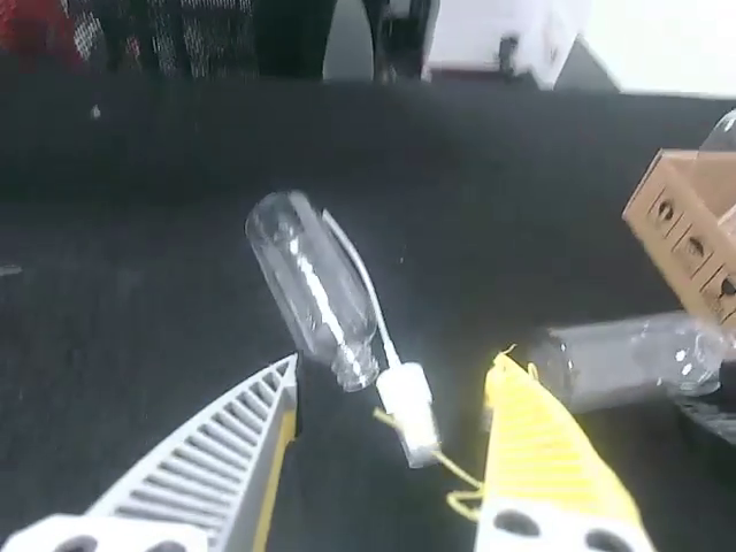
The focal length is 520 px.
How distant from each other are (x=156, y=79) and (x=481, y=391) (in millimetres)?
386

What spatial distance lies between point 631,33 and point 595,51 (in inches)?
6.04

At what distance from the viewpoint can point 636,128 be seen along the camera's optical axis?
17.39 inches

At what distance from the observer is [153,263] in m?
0.316

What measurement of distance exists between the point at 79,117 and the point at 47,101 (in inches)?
1.62

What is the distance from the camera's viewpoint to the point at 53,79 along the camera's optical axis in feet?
1.483

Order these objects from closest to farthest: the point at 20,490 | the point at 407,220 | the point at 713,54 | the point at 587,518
the point at 587,518, the point at 20,490, the point at 407,220, the point at 713,54

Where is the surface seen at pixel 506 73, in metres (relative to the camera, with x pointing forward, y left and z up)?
(1.815, -0.488, 0.708)

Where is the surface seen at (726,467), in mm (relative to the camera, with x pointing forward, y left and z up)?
(254, -177, -94)

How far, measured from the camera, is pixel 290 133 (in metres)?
0.404

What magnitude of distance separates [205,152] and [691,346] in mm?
331

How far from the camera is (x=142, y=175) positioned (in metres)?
0.368

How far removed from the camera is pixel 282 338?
28.3cm

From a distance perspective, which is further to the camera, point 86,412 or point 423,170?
point 423,170

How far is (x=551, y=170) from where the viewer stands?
0.393 m

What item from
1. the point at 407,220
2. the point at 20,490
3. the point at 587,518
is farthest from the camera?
the point at 407,220

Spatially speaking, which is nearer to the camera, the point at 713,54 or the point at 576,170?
the point at 576,170

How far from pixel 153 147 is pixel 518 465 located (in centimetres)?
37.2

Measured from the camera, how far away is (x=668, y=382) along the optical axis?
0.235 metres

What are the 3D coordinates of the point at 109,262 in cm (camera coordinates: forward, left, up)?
(31.6, 15.5, 0.8)

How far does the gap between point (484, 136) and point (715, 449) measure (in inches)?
10.50

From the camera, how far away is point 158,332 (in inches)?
11.20

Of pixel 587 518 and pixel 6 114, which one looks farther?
pixel 6 114
